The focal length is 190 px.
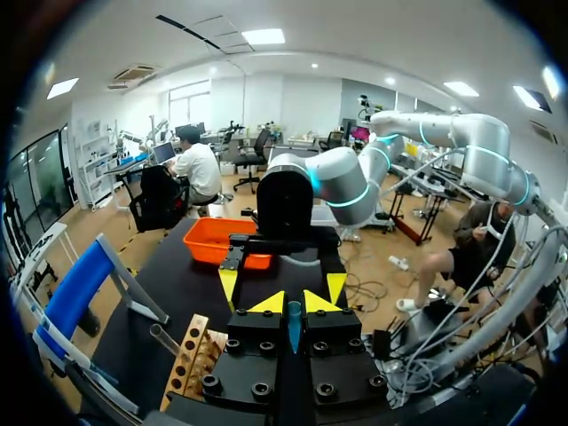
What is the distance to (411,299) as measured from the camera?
124.7 centimetres

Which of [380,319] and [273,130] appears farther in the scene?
[273,130]

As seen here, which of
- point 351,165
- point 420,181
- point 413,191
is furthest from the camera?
point 413,191

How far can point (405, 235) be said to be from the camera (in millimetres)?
2182

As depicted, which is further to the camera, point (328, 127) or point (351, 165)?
point (328, 127)

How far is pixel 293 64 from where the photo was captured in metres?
3.123

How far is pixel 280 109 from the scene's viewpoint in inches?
172.27

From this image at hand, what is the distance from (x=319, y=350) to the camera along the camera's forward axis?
6.6 centimetres

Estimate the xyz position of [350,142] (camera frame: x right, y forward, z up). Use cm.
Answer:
(146.0, 440.1, 206.2)

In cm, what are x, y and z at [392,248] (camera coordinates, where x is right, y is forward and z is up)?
(113.5, 193.5, -30.3)

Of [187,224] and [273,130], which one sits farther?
[273,130]

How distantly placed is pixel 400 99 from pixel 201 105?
591.9cm

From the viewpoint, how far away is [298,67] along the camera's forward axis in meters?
3.366

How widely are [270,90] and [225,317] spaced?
5257 mm

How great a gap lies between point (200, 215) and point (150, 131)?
1957mm

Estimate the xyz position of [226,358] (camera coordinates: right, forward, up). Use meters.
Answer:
(-0.028, 0.060, -0.056)

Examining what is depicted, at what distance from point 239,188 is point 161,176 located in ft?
6.446

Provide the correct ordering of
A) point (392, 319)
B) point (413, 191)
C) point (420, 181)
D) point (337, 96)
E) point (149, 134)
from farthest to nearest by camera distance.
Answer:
1. point (337, 96)
2. point (413, 191)
3. point (149, 134)
4. point (420, 181)
5. point (392, 319)

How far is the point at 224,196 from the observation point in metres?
2.677

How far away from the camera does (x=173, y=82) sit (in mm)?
3214

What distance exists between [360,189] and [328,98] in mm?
5105

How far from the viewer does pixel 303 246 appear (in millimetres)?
231

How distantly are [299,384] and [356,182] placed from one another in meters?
0.432
